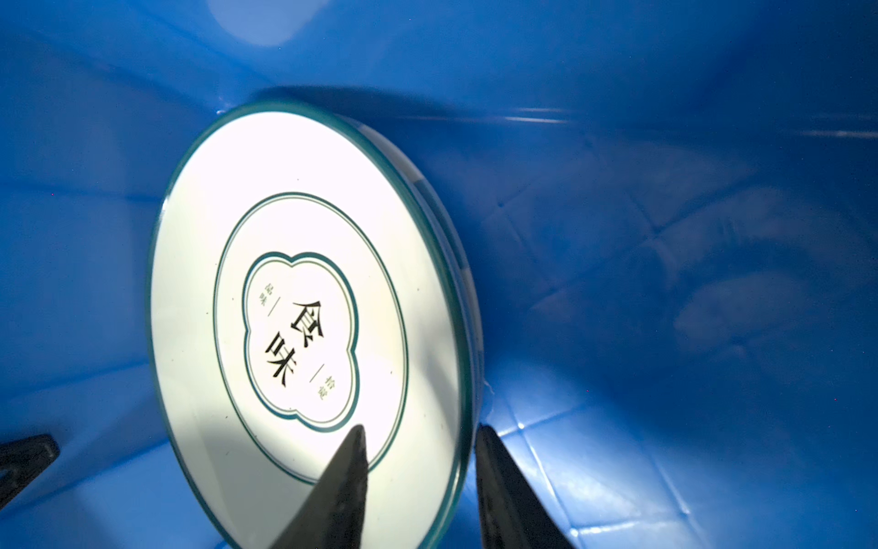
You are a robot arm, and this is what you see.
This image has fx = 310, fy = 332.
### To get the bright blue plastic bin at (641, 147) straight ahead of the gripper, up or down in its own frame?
Up.

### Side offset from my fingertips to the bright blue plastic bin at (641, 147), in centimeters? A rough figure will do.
7 cm to the right.

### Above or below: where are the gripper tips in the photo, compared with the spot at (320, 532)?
Above.

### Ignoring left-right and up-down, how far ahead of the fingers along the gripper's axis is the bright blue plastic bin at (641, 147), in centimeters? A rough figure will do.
4 cm.

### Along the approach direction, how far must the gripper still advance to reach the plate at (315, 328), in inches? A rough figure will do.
2 in.

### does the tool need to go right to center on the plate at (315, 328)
No.

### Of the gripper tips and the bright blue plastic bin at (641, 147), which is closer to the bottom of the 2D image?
The gripper tips.

